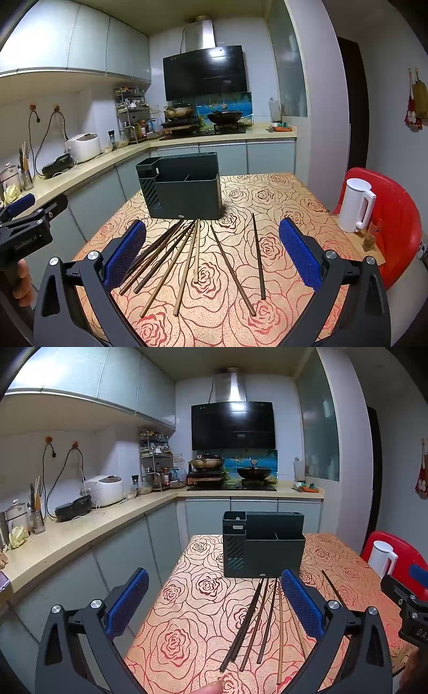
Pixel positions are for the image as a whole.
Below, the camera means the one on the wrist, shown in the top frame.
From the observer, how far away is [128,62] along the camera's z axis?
1.200m

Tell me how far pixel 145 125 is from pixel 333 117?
171.9 centimetres

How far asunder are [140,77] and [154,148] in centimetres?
87.1

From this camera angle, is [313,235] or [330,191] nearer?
[313,235]

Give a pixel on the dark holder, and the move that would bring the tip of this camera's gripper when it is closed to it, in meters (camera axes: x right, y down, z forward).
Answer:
(185, 187), offset (-0.069, -0.007, 0.270)

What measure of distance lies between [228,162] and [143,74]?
1369 millimetres

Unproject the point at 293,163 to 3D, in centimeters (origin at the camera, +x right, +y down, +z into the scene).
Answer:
(63.3, -9.4, 119.4)

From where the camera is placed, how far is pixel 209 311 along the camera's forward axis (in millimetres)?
186

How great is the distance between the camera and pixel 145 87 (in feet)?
5.389

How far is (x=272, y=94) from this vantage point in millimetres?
1514

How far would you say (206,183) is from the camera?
387 millimetres

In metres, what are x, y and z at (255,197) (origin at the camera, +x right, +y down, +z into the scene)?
(0.137, 0.071, 0.512)

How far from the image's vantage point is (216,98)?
5.340 ft

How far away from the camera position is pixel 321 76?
2.272ft

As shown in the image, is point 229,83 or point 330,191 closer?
point 330,191

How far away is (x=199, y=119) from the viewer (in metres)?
1.741

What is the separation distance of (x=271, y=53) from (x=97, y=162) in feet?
6.253

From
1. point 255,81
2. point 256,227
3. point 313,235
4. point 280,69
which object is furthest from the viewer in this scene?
point 255,81
